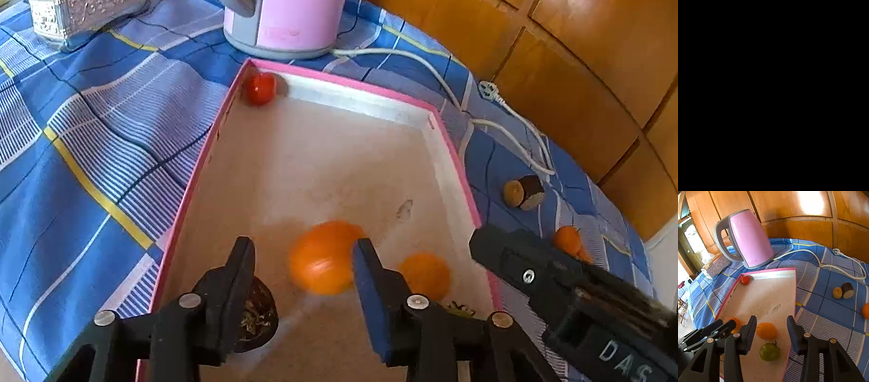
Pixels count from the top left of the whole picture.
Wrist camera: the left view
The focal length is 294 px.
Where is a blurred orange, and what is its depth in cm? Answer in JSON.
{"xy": [324, 256], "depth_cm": 12.6}
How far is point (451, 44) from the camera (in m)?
0.408
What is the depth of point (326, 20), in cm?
29.7
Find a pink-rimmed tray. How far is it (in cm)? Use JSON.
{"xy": [342, 83], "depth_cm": 25.6}
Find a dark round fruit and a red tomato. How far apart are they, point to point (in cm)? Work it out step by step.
Dark round fruit: at (256, 318), depth: about 11.7 cm
Red tomato: at (259, 87), depth: about 23.5 cm
Gap across the image: about 13.3 cm
Depth gap = 23.5 - 11.7 = 11.8 cm
Distance = sqrt(gap across the image^2 + depth gap^2) = sqrt(13.3^2 + 11.8^2) = 17.8 cm
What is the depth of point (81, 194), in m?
0.152
